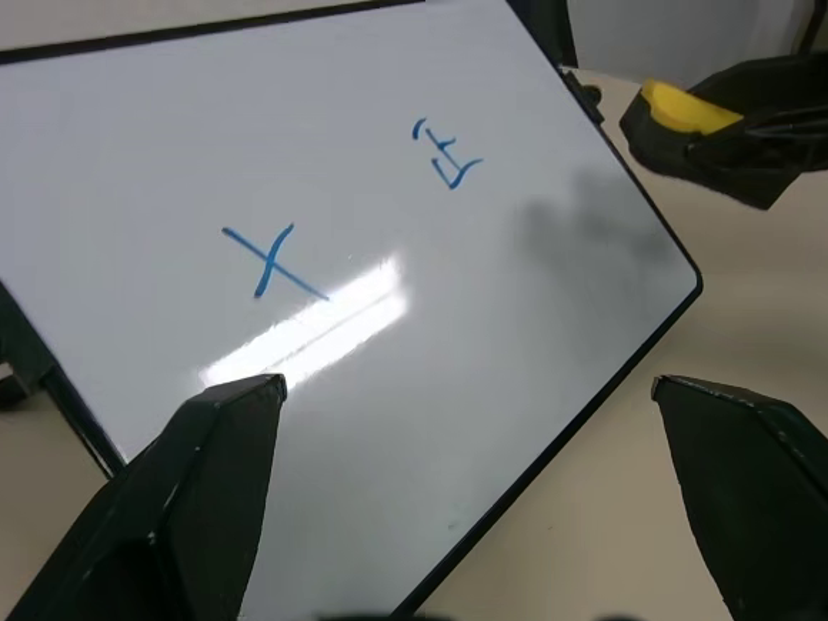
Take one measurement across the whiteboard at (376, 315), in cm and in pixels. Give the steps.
Real size ≈ 19.8 cm
Endpoints: (181, 39), (504, 497)
Apparent size = √((504 - 181)² + (497 - 39)²) = 560 px
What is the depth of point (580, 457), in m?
0.23
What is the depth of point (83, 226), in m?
0.16
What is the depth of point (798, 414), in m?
0.07
